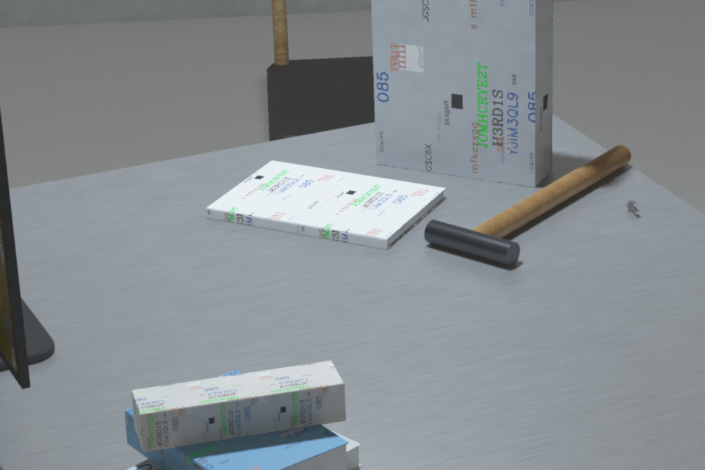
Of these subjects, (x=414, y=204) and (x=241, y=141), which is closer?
(x=414, y=204)

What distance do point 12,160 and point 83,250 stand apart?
257.8 centimetres

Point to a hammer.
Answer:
[523,212]

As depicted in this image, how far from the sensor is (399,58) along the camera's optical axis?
2.463 meters

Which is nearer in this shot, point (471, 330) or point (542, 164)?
point (471, 330)

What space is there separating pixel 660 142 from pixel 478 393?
9.560ft

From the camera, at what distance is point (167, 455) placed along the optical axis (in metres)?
1.818

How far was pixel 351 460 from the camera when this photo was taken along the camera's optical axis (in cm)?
186.2

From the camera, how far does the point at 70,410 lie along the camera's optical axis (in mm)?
1987

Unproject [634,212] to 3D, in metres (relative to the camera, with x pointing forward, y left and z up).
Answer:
(2.360, -0.321, 0.025)

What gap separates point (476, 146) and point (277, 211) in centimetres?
25.9

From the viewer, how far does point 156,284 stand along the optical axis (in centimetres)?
223.9

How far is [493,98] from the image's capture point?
242.8cm

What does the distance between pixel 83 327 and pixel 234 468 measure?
43.9cm

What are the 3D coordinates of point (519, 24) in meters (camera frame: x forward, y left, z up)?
(2.377, -0.191, 0.241)

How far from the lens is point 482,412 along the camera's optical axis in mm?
1956

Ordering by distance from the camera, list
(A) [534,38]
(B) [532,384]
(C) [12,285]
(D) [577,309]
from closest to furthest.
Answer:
(C) [12,285], (B) [532,384], (D) [577,309], (A) [534,38]

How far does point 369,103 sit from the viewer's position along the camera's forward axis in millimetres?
3801
